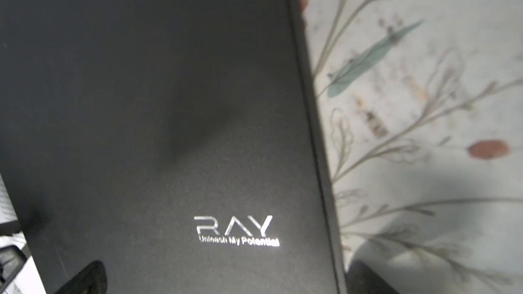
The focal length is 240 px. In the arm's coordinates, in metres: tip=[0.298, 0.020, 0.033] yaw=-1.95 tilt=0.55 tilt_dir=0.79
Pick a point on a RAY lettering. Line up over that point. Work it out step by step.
RAY lettering: at (232, 226)
Where the gripper would land: (245, 245)
Offset right in the image ≈ -0.006 m
Offset up in the image ≈ 0.007 m
Image right, in the arm's axes = (cos(yaw), sin(yaw)) = (cos(-1.95), sin(-1.95)) = (-0.370, -0.929)
Image up, in the arm's axes = (-sin(yaw), cos(yaw)) = (0.929, -0.370)
Move = offset right × image right + offset up × image up = -0.006 × (-0.370, -0.929) + 0.007 × (0.929, -0.370) = (0.009, 0.003) m
New position = tip + move = (0.298, 0.020) + (0.009, 0.003) = (0.307, 0.023) m
Length of the move = √(0.009² + 0.003²) = 0.009 m
Lined up to begin with (within 0.02 m)? 0.009 < 0.02, so yes
